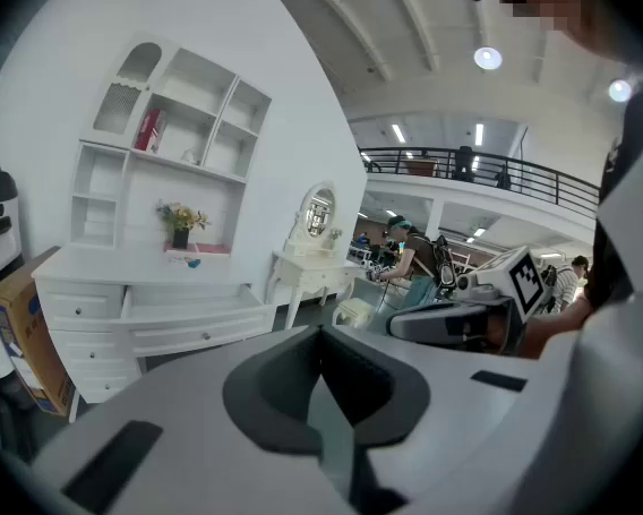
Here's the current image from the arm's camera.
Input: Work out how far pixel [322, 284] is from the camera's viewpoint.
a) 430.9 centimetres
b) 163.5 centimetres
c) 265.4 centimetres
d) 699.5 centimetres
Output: b
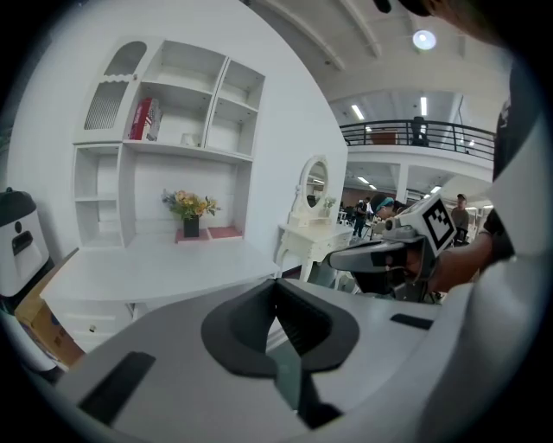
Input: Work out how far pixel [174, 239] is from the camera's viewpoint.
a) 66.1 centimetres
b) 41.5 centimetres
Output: a
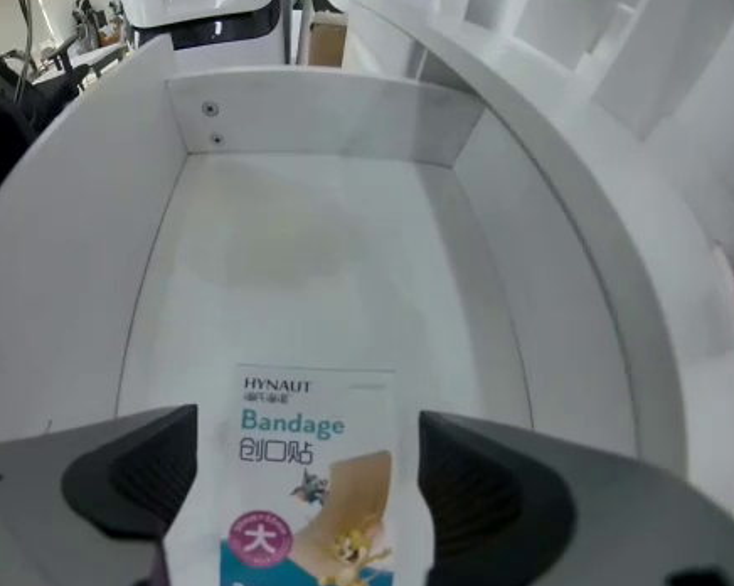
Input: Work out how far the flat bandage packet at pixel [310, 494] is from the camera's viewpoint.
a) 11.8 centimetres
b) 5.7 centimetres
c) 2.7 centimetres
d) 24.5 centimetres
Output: a
